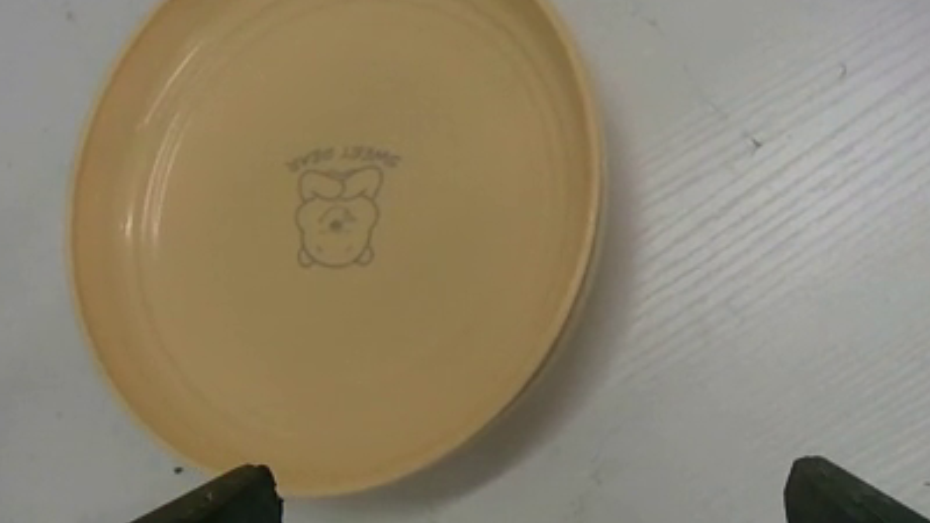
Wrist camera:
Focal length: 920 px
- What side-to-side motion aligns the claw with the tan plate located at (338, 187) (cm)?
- 7.2 cm to the left to line up with the tan plate located at (338, 187).
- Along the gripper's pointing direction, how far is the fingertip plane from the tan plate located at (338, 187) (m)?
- Around 0.173 m forward.
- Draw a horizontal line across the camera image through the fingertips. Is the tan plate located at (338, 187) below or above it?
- The tan plate located at (338, 187) appears above the fingertips in the camera image.
